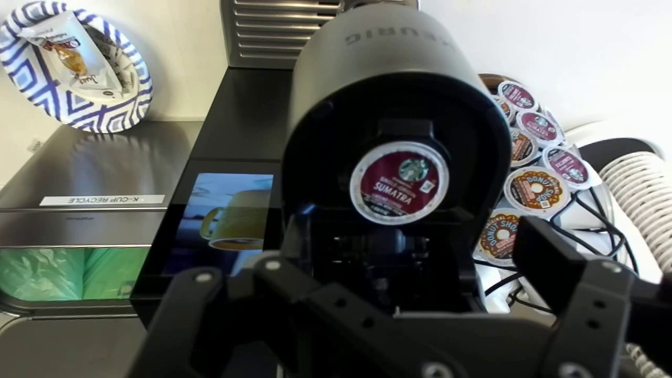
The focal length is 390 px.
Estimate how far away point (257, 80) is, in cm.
40.3
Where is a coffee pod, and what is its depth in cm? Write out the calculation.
Position in the image: (399, 183)
Edge pixels: (348, 182), (448, 182)
Apparent size = 448 - 348 = 100 px
Actual size ≈ 5.1 cm
Depth = focal length × actual size / apparent size = 390 × 5.1 / 100 = 19.9 cm
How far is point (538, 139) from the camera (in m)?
0.385
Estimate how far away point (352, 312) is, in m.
0.089
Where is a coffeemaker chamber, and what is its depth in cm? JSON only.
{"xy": [331, 153], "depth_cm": 19.5}
